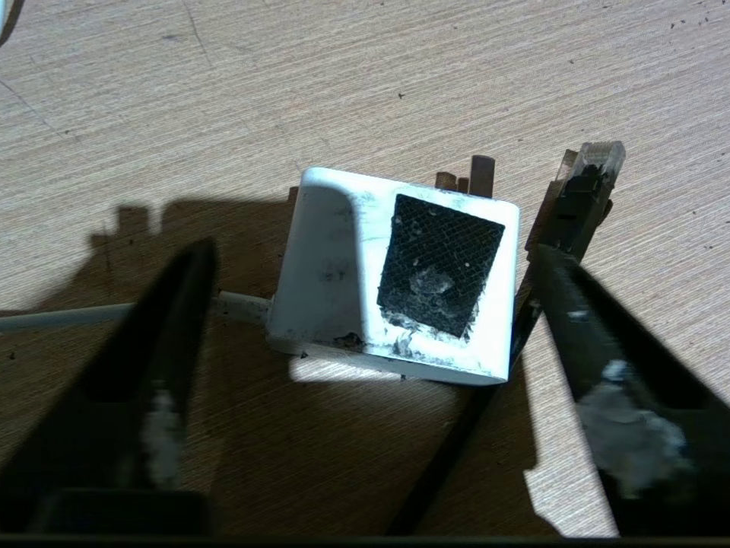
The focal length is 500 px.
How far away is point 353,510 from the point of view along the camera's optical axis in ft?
0.427

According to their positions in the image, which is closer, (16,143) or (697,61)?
(16,143)

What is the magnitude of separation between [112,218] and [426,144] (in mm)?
96

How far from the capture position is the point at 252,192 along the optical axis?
142 mm

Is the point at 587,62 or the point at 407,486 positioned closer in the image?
the point at 407,486

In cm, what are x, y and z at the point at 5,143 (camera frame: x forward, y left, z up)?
(13.5, 10.3, 3.8)

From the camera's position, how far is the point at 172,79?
0.148 meters

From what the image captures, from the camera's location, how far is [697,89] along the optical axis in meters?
0.190

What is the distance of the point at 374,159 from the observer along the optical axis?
0.151 meters

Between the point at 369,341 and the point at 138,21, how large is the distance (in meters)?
0.128

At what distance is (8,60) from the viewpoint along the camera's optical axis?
14.2cm

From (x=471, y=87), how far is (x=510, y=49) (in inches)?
0.91

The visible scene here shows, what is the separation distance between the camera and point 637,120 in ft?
0.596

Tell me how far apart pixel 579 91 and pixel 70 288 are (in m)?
0.177

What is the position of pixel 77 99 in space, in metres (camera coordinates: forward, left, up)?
(0.142, 0.085, 0.052)

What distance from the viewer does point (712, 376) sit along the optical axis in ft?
0.533

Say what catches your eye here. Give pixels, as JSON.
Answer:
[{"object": "ethernet cable", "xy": [580, 195]}]
